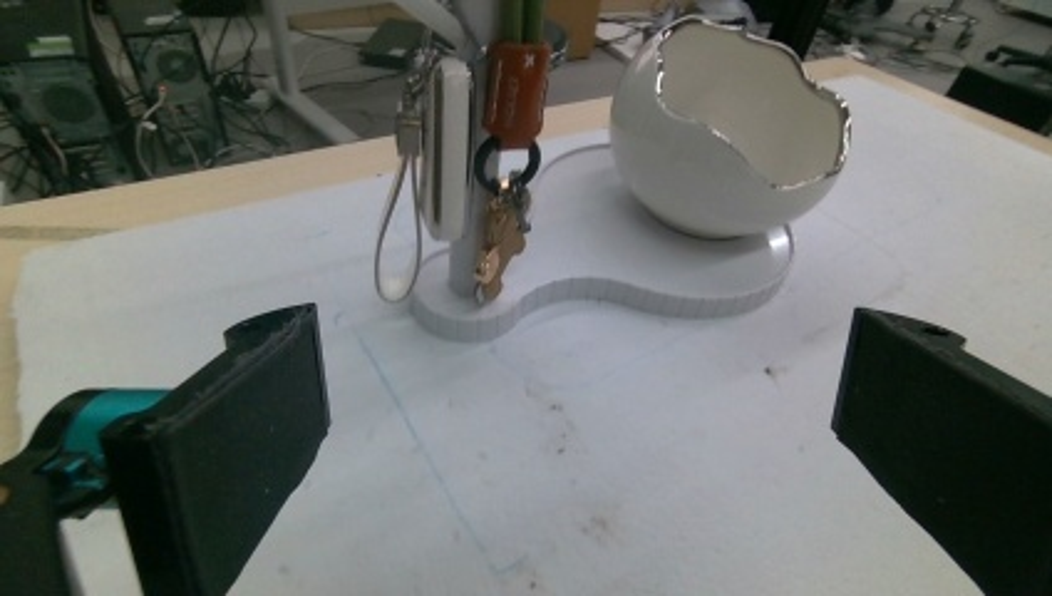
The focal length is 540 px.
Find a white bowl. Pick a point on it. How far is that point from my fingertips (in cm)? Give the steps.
Where the fingertips would meet: at (572, 333), depth ~ 11.4 cm
White bowl: at (695, 177), depth ~ 27.9 cm
Forward = object depth - fingertip depth = 27.9 - 11.4 = 16.5 cm
Right of the fingertips ~ 7.8 cm
Down from the fingertips ~ -7.0 cm
Distance = sqrt(forward**2 + right**2 + down**2) = sqrt(16.5**2 + 7.8**2 + (-7.0)**2) = 19.5 cm
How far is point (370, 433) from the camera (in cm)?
22.7
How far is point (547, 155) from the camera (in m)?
0.404
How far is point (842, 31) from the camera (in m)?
3.026
